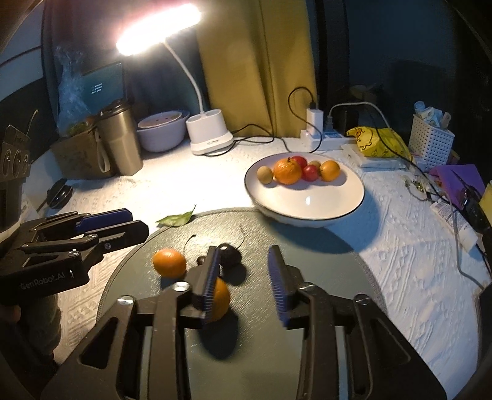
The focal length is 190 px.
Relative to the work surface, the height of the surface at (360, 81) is 16.4 cm.
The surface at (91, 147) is 10.2 cm above the work surface.
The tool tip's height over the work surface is 6.9 cm.
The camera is 18.0 cm above the work surface.
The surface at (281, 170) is 3.3 cm above the work surface.
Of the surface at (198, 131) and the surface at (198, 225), the surface at (198, 131) is higher.
